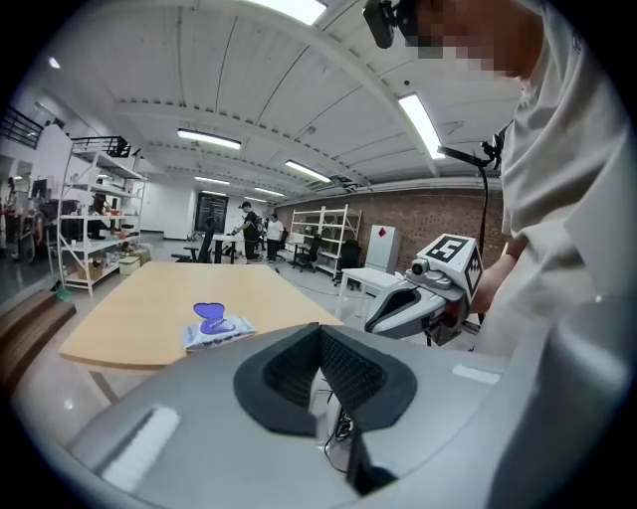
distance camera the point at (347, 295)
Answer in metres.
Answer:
Depth: 3.02 m.
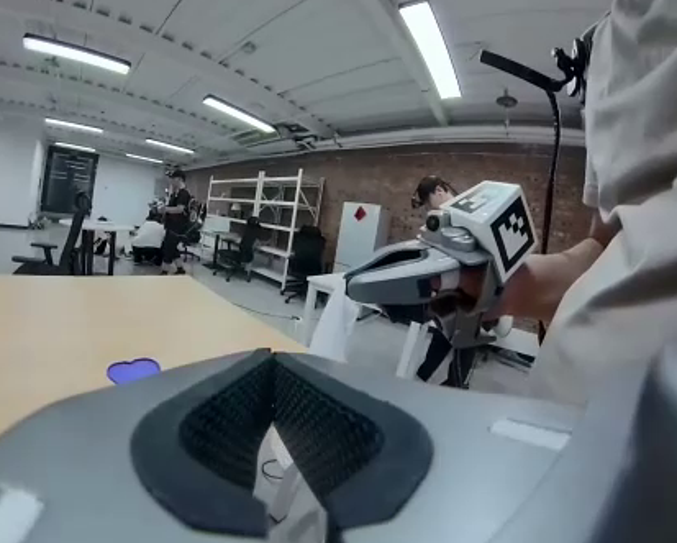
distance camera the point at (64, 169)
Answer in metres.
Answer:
Depth: 3.02 m.
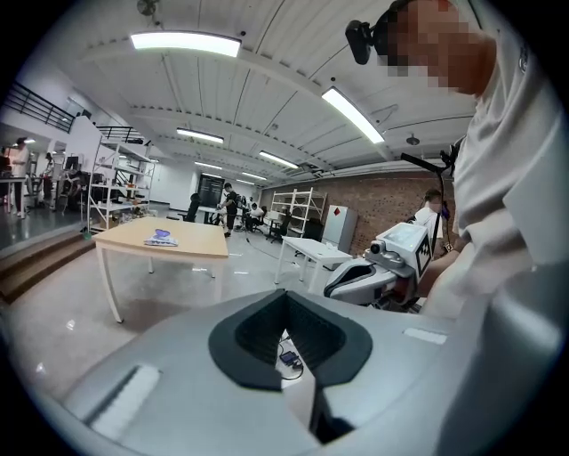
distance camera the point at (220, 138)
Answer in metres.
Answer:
Depth: 2.80 m.
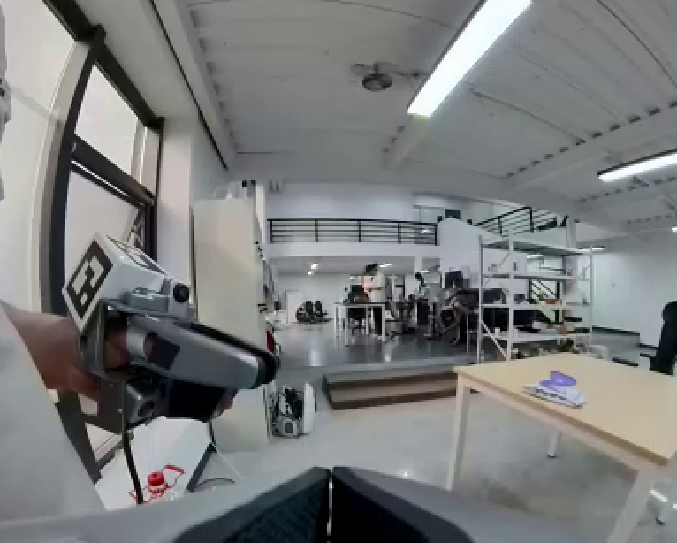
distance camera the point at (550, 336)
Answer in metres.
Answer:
Depth: 3.18 m.
